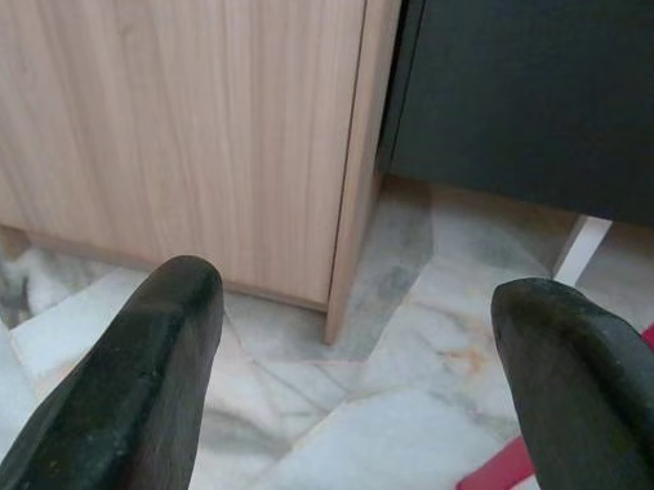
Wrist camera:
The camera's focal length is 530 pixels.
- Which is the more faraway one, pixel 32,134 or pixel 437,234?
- pixel 437,234
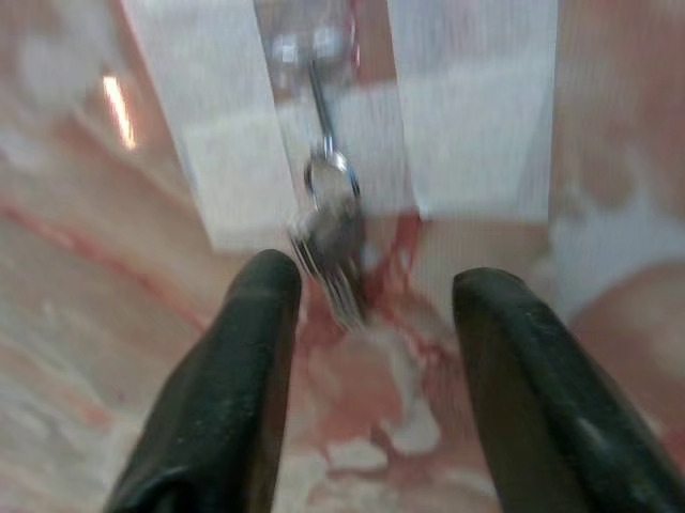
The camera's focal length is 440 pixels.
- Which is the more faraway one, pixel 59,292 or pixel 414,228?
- pixel 59,292
